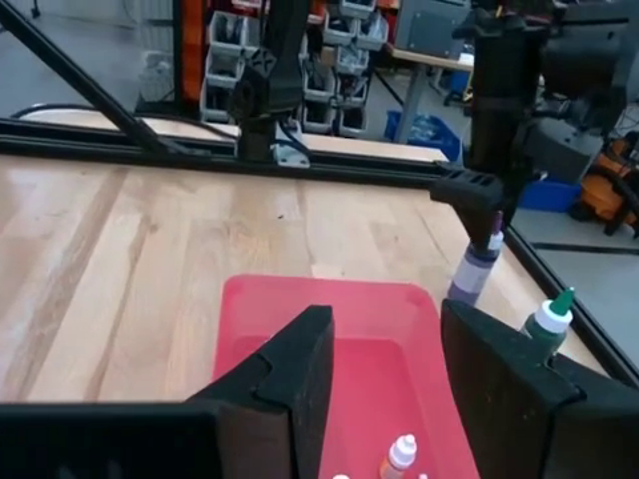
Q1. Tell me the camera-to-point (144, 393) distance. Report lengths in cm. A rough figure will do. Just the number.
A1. 34

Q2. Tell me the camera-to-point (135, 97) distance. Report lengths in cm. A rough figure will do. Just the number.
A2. 274

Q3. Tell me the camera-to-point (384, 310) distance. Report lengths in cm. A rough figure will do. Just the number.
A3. 41

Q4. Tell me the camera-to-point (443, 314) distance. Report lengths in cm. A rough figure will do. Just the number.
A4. 10

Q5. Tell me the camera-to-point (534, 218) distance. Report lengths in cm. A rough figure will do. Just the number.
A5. 258

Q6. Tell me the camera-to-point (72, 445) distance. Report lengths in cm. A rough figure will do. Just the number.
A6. 4

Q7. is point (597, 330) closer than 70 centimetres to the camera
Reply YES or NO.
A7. YES

